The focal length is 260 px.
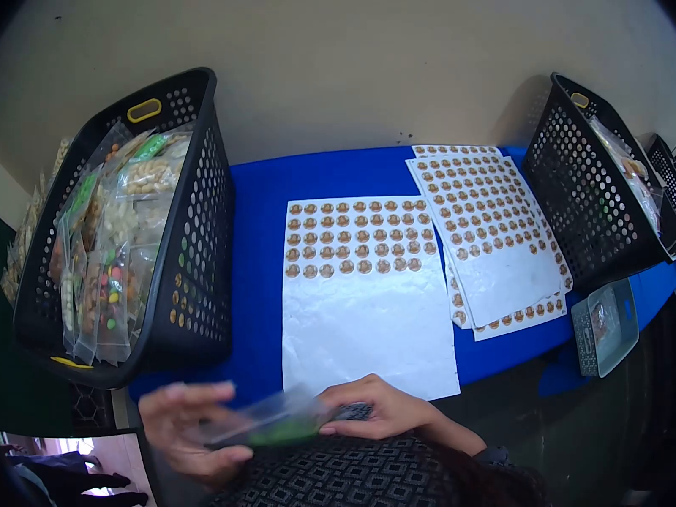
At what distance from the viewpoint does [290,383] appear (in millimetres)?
447

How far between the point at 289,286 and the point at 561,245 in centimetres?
70.2

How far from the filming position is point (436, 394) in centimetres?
43.1

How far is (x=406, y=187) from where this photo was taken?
641 mm

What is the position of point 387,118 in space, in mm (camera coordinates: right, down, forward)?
(140, -381, 651)

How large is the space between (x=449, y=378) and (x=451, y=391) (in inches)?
1.13

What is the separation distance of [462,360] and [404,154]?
0.554m

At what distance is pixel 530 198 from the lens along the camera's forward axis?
0.612 m

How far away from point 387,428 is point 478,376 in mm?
359

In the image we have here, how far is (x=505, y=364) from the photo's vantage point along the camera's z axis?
44.3cm

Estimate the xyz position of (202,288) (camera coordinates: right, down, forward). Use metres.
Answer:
(-0.190, 0.051, 0.328)

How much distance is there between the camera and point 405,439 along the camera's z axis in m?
0.230

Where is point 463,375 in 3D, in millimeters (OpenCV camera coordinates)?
(255, 252, 442)

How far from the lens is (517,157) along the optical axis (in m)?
0.675

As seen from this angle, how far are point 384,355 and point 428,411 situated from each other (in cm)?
25.5

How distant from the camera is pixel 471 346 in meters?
0.471

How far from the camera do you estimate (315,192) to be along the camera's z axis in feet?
2.104

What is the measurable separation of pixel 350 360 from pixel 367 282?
16.7 centimetres
